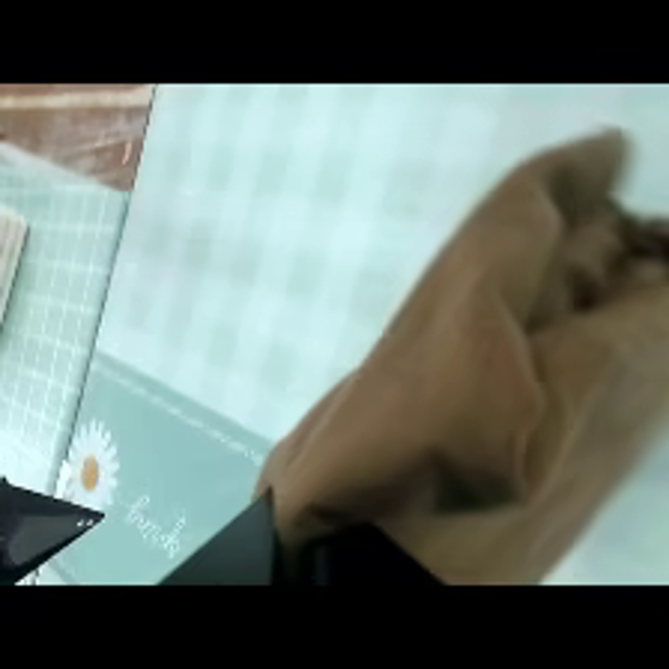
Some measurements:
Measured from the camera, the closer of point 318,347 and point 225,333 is point 318,347.
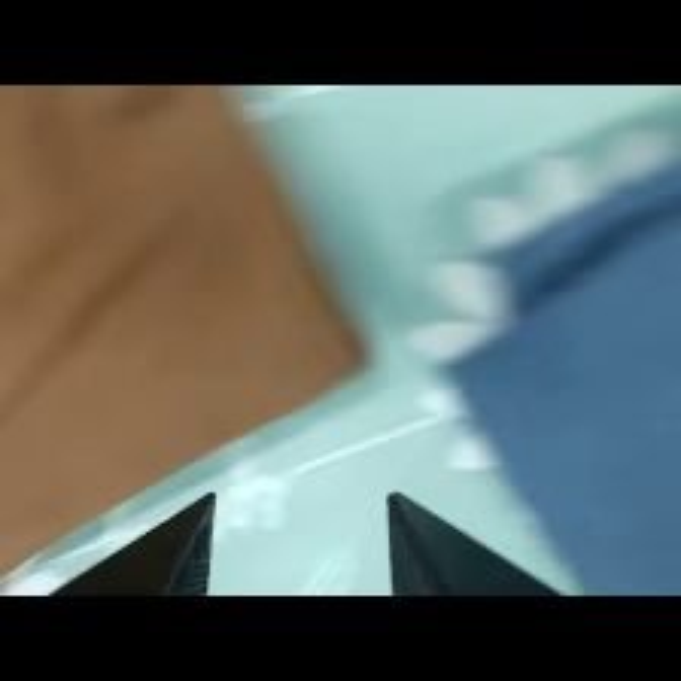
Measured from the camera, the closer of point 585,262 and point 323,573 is point 585,262.
